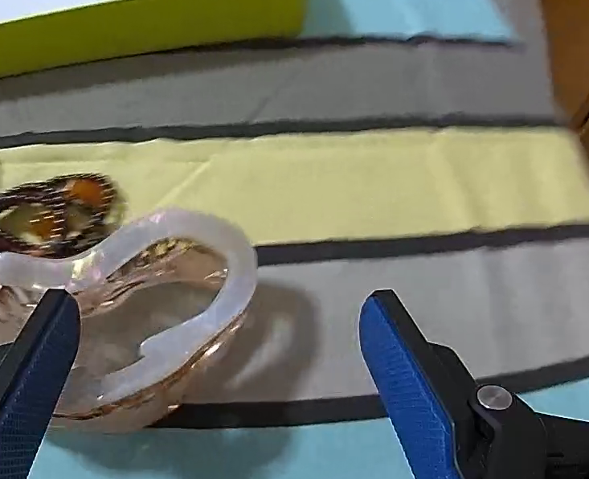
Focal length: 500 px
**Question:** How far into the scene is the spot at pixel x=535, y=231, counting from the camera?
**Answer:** Around 174 mm.

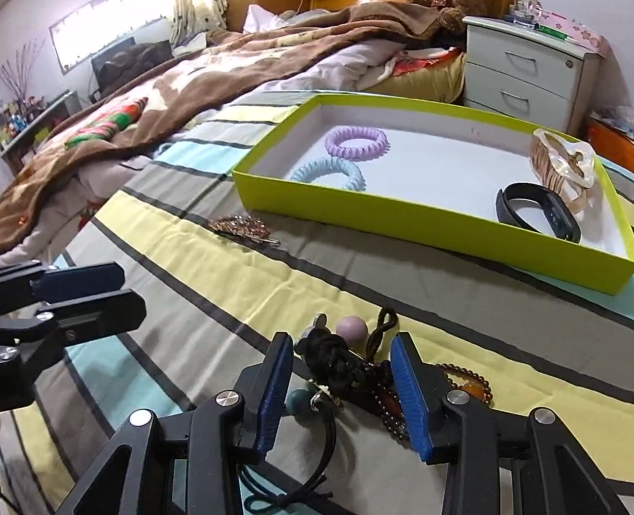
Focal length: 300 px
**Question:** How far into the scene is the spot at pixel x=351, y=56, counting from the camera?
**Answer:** Around 653 mm.

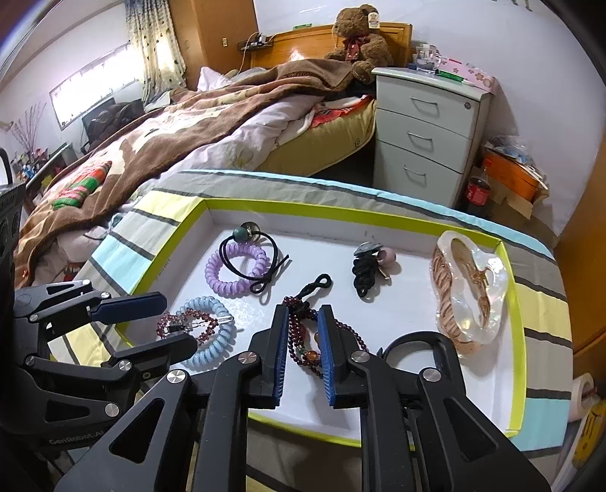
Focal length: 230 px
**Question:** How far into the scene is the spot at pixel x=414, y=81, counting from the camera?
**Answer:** Around 550 mm.

